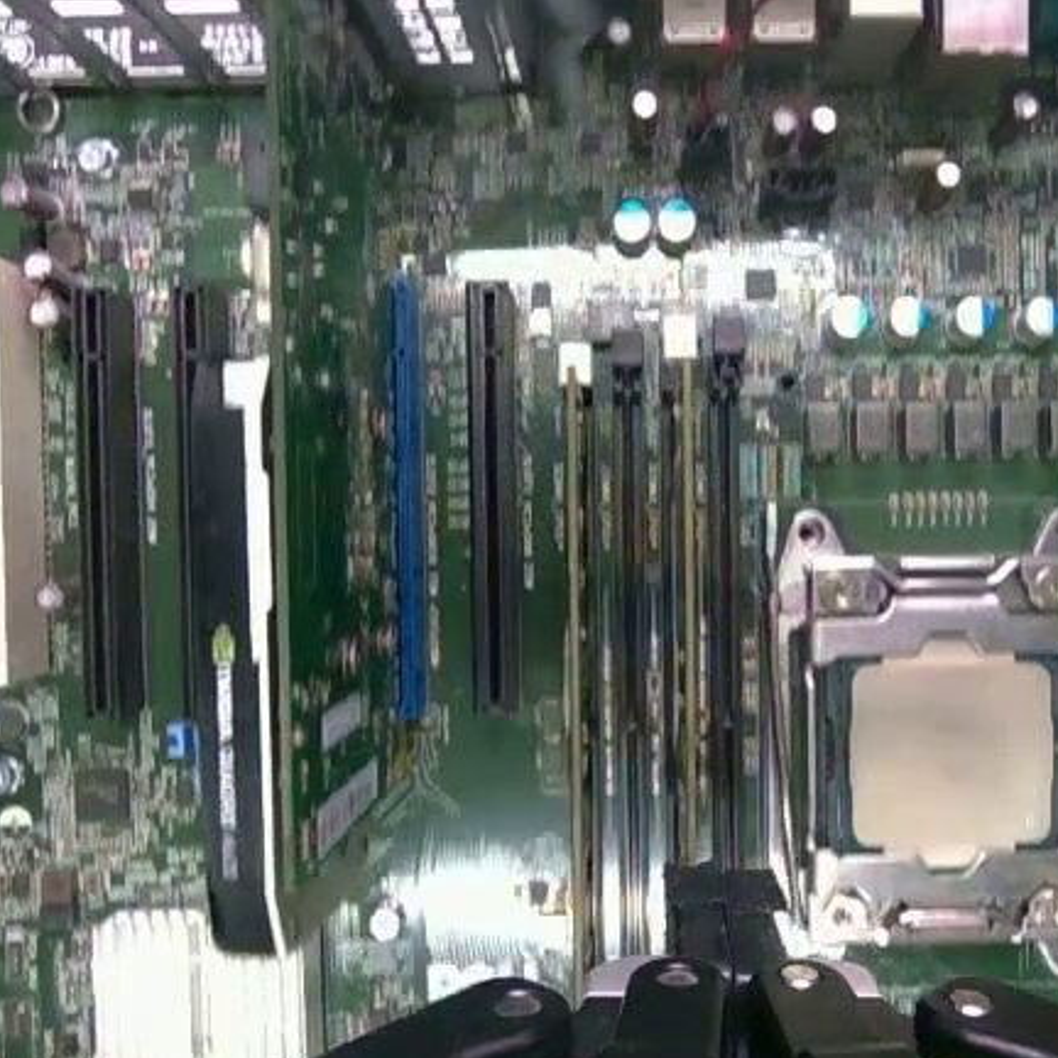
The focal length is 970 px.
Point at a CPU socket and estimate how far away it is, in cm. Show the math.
Location: (946, 721)
Opposite edges: (947, 558), (951, 942)
Size in the image = √((951 - 947)² + (942 - 558)²) = 384 px
True size ≈ 8.3 cm
Distance = focal length × true size / size in the image = 970 × 8.3 / 384 = 21.0 cm
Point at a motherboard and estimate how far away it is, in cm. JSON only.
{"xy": [446, 513], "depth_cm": 20.9}
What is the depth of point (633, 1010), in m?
0.103
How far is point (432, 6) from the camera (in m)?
0.172
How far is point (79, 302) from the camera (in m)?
0.198
